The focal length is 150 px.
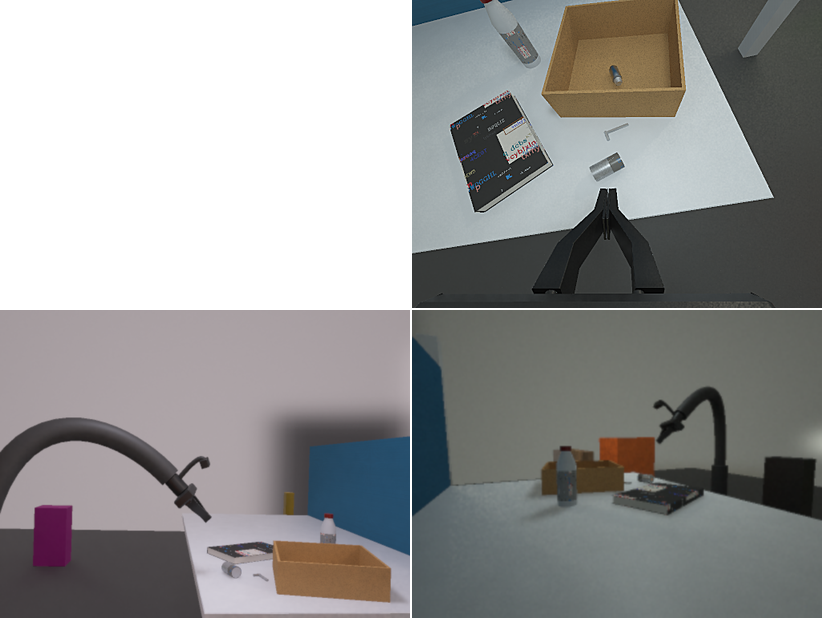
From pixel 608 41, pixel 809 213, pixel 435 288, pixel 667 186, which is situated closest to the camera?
pixel 667 186

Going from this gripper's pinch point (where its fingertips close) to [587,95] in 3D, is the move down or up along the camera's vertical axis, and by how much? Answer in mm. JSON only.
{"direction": "up", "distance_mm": 150}

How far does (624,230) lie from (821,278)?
1251 mm

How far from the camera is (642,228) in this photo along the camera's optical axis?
88.0cm

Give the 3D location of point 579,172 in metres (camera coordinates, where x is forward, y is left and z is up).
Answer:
(0.323, 0.078, -0.039)

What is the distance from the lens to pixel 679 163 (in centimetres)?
30.4

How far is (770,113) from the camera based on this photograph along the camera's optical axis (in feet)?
3.311

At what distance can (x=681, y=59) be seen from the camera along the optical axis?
0.932ft

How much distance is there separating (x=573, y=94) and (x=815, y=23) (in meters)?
2.065

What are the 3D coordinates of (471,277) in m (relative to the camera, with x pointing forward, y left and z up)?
(0.904, 0.848, -0.717)

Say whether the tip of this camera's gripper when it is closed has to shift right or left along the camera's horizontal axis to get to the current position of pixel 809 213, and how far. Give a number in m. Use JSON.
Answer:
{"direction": "right", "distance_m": 1.010}

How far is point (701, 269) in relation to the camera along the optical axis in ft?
2.575

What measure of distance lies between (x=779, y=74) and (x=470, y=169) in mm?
1752

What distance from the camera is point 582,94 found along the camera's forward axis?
0.957 ft

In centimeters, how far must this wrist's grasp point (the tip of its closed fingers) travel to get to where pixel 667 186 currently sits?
18.3

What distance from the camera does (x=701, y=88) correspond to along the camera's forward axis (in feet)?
1.161

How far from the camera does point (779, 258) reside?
0.762m

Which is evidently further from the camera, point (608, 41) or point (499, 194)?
point (608, 41)

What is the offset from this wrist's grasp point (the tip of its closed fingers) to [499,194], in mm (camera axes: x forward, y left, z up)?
(163, 223, -39)

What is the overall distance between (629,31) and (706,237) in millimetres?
984

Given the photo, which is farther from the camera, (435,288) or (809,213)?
(435,288)

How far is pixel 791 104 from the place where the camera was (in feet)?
3.319

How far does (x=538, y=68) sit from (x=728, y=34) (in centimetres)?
158.7

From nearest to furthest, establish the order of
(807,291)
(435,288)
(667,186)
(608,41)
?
(667,186) < (608,41) < (807,291) < (435,288)

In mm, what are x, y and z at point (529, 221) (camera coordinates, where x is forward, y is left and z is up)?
(302, 171, -132)

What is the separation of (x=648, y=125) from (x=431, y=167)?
20.69 inches

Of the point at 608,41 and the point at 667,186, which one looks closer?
the point at 667,186
